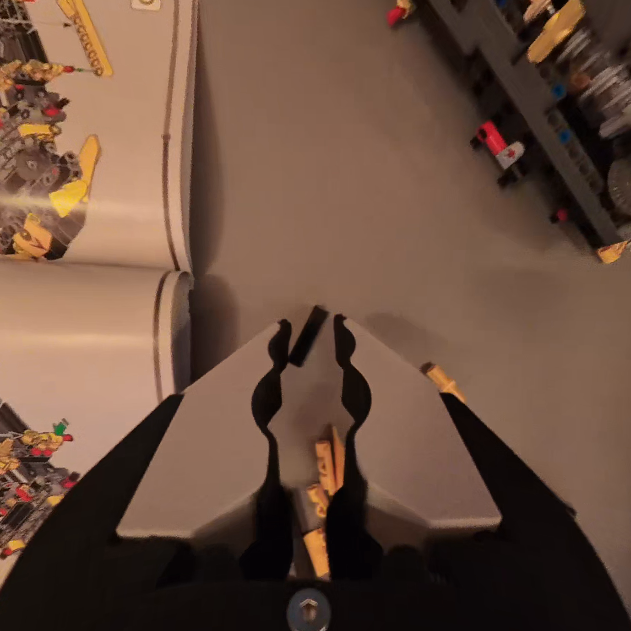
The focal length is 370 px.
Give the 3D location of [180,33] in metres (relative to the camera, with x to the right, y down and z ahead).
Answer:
(-0.063, -0.129, 0.190)

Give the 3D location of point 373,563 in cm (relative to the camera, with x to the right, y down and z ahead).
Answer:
(3.0, 12.6, 17.2)

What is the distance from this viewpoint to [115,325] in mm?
149

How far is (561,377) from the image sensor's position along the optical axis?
198mm

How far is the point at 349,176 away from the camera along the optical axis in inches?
7.78

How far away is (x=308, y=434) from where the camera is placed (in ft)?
0.616

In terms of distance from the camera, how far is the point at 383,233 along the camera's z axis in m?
0.197

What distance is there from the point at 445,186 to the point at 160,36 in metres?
0.153

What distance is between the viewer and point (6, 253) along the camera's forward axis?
0.167 meters

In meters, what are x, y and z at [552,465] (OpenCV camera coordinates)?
(0.131, 0.084, 0.194)

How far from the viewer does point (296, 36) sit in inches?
7.86

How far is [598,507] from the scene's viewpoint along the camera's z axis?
0.637 ft

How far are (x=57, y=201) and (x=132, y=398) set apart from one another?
0.088 meters

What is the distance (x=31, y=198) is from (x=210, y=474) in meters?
0.155

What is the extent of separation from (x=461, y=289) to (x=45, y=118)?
8.08 inches

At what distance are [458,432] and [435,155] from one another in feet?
0.538

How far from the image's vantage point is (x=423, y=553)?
0.059m
